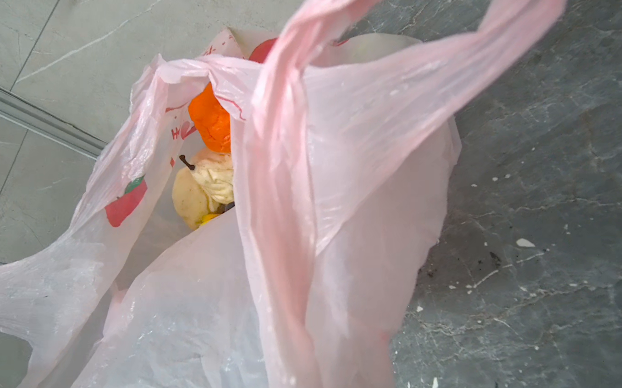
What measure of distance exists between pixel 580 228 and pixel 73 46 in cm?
70.2

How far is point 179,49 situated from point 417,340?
53.7 cm

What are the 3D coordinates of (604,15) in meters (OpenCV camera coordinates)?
(0.198, -0.112, 0.224)

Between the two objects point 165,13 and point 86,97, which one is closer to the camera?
point 165,13

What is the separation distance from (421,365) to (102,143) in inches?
32.35

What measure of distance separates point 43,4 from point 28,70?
169 millimetres

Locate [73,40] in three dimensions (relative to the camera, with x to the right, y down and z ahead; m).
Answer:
(-0.393, -0.235, 0.519)

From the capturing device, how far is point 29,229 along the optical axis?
60.7 cm

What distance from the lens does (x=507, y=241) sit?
20.4cm

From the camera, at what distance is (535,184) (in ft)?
0.682

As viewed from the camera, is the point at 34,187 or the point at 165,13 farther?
the point at 34,187

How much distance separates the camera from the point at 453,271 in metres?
0.216

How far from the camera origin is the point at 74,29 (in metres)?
0.501

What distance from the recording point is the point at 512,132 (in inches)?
9.05

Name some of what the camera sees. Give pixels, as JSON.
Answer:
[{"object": "beige fruit", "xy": [197, 193]}, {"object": "orange tangerine", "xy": [211, 120]}]

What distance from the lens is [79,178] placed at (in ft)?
2.326

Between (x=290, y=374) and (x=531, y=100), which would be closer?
(x=290, y=374)

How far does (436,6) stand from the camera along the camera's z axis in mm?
317
